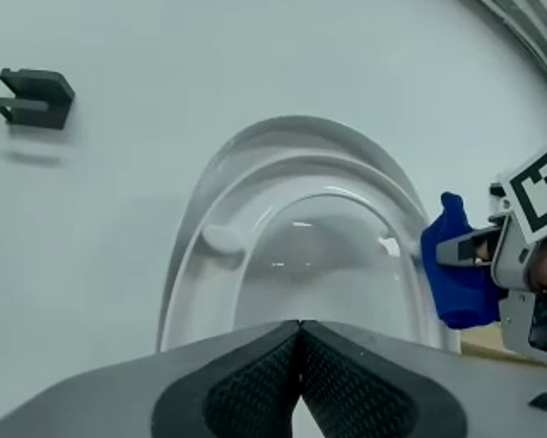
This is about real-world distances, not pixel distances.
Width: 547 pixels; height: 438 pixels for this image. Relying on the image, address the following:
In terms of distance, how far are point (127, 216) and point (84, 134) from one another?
23.2 centimetres

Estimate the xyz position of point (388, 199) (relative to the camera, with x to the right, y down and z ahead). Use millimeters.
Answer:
(165, -27, 345)

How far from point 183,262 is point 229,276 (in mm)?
49

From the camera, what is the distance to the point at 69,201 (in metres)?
0.517

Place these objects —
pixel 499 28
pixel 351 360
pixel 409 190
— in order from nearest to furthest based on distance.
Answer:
pixel 351 360 < pixel 409 190 < pixel 499 28

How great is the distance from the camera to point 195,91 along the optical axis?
62.5cm

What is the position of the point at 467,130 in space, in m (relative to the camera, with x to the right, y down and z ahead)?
(0.928, -0.414, 0.993)

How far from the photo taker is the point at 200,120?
62.4 centimetres

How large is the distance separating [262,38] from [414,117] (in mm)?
642

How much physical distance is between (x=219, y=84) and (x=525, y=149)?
1.934 m

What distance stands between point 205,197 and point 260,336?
0.815ft

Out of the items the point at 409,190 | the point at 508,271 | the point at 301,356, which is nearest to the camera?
the point at 301,356

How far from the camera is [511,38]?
1472 millimetres

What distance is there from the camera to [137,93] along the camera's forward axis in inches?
22.82

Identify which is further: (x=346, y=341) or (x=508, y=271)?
(x=508, y=271)

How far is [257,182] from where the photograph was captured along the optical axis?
0.300 meters

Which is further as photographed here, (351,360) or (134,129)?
(134,129)

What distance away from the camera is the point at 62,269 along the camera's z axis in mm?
499

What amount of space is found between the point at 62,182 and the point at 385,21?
1345 mm

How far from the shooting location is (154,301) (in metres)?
0.553

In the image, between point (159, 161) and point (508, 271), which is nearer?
point (508, 271)

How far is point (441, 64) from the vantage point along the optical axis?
1.003 metres

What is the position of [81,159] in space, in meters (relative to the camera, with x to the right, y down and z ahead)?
(-0.457, -0.131, 0.530)
